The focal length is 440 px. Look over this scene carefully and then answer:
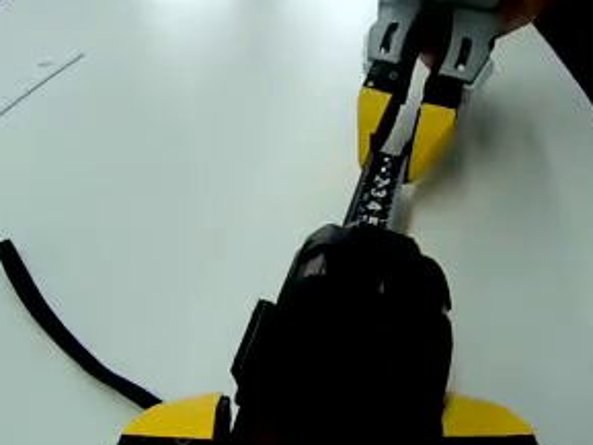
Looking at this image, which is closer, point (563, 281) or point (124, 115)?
point (563, 281)

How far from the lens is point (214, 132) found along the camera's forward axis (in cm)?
30.7

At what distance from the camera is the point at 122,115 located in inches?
12.88

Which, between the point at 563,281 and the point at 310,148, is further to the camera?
the point at 310,148

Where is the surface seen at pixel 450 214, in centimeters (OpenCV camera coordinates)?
(9.1, -0.5, 24.6)

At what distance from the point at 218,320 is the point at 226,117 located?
18.2 cm

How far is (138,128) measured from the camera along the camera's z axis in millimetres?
313

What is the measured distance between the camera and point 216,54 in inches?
16.58

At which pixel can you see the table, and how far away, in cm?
(544, 257), 21.9 cm

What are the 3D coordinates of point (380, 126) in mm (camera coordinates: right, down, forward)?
(49, -57, 247)

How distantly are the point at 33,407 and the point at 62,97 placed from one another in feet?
1.003

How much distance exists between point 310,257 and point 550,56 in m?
0.567

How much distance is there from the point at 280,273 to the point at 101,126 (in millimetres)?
209

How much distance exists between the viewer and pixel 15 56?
459 millimetres

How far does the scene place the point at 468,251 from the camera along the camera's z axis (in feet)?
0.733

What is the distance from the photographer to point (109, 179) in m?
0.266

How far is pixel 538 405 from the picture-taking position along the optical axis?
15.5 cm

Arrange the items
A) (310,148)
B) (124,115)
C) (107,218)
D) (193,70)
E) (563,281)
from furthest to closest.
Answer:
(193,70) → (124,115) → (310,148) → (107,218) → (563,281)
